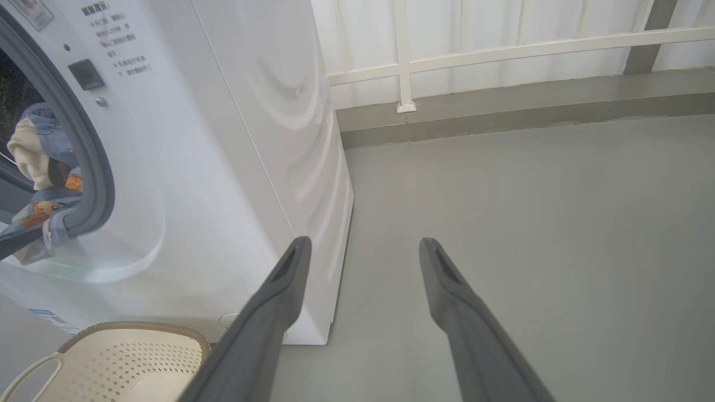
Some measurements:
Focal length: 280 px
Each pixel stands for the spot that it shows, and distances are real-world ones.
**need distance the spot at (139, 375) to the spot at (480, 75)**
141 cm.

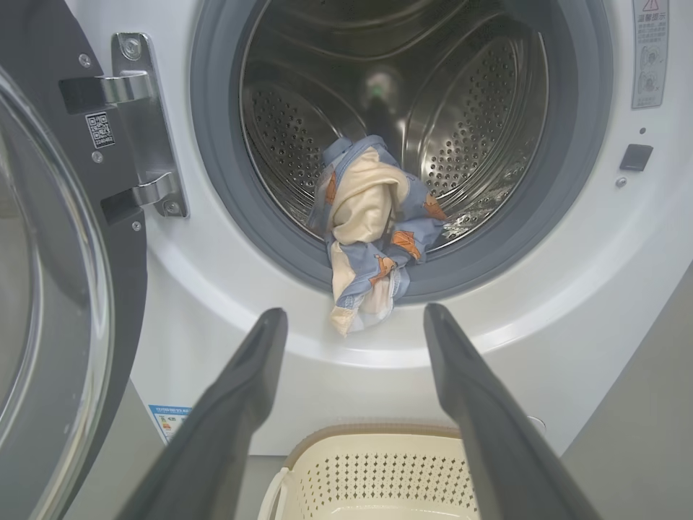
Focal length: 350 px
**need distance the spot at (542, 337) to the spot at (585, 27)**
29 cm.

